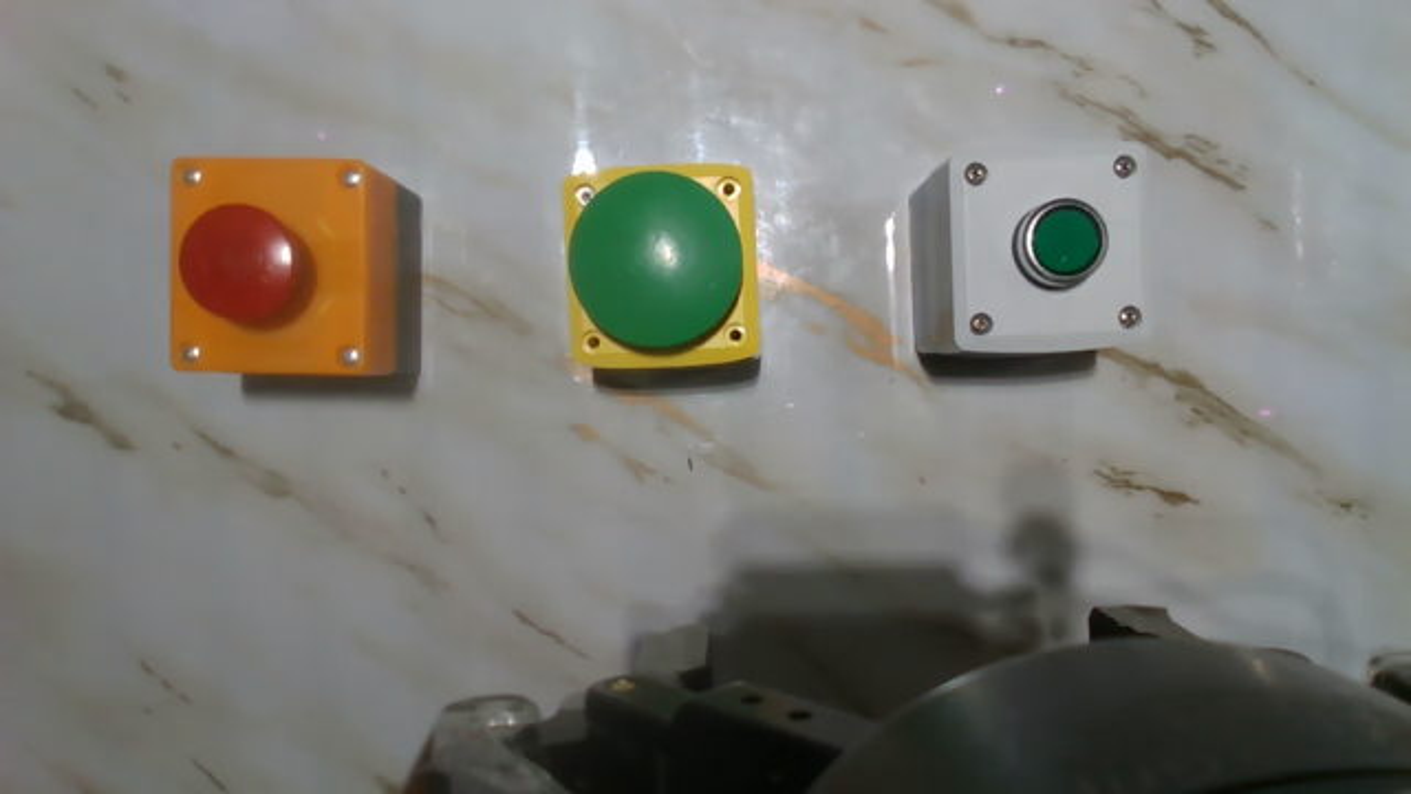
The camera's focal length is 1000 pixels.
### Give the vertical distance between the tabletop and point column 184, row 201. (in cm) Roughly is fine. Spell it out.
Six centimetres.

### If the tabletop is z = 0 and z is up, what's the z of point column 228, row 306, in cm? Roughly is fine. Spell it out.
Nine centimetres.

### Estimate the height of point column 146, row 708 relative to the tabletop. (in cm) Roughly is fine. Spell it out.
Zero centimetres.

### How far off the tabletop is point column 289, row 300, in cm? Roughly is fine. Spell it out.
Eight centimetres.

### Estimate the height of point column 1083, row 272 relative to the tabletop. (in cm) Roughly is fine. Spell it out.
Eight centimetres.

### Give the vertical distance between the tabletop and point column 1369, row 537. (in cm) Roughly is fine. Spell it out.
Zero centimetres.

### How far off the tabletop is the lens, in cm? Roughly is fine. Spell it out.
Forty-three centimetres.

